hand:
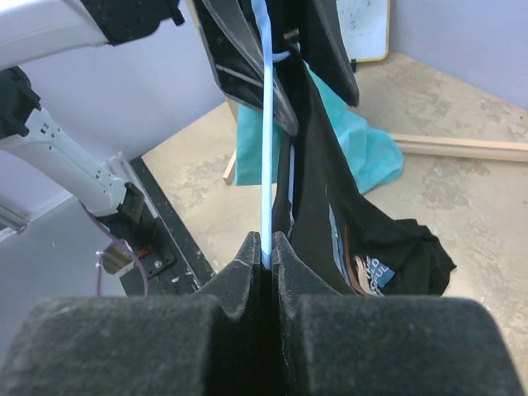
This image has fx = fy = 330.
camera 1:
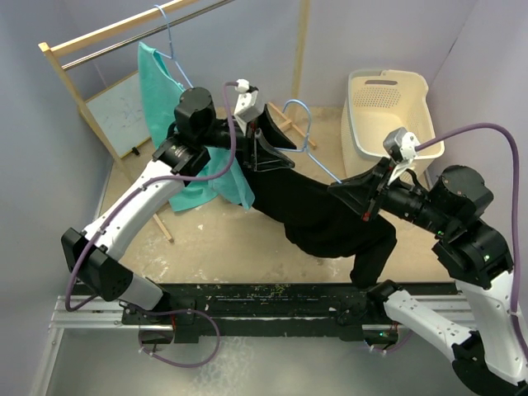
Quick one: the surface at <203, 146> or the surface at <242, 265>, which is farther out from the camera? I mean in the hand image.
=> the surface at <203, 146>
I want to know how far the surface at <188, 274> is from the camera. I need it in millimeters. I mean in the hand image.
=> 628 millimetres
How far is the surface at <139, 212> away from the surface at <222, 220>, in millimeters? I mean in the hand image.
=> 167 millimetres
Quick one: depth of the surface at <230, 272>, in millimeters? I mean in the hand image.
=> 94 millimetres
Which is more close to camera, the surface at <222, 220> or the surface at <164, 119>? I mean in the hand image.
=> the surface at <222, 220>
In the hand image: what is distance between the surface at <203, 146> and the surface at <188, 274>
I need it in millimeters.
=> 337 millimetres
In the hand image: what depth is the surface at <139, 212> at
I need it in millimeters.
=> 602 millimetres
